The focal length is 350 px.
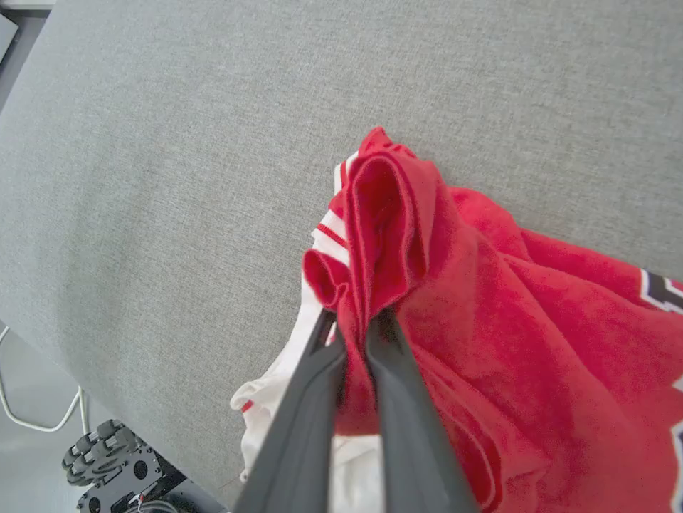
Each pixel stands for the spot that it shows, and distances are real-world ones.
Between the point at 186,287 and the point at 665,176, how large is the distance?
0.874ft

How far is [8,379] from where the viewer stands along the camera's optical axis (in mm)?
892

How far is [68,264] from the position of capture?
0.289 meters

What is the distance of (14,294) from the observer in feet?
1.046

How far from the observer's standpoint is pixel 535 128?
0.167m

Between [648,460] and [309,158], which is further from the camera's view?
[309,158]

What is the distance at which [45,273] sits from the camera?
0.302m

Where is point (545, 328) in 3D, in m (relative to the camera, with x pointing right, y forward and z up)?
(0.078, 0.129, -0.027)

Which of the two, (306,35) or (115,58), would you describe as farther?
(115,58)

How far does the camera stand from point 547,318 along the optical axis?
130mm

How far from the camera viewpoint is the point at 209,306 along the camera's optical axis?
8.80 inches

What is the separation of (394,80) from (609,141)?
11.6 cm

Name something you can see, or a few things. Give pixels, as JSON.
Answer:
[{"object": "red-and-white jersey T-shirt", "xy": [509, 320]}]

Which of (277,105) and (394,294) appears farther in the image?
(277,105)

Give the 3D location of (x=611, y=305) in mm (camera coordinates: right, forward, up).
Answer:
(105, 130, -19)

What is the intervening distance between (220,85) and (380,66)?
4.68 inches

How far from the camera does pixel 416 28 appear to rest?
20.4 cm

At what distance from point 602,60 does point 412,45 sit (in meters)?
0.100
